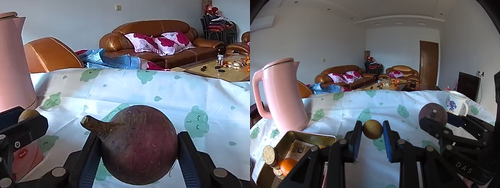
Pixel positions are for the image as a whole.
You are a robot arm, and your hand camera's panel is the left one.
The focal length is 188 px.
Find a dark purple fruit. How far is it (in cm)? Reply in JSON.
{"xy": [139, 146], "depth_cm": 9.3}
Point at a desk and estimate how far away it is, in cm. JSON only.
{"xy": [227, 115], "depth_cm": 30.0}
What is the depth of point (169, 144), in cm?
9.9
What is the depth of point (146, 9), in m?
3.174
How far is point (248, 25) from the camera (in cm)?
350.4
